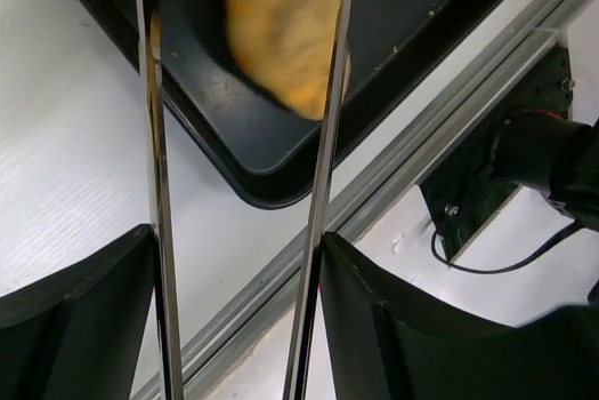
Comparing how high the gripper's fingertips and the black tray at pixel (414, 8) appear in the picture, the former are lower.
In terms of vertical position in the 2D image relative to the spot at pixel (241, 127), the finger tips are further down.
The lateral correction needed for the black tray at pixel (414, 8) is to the right.
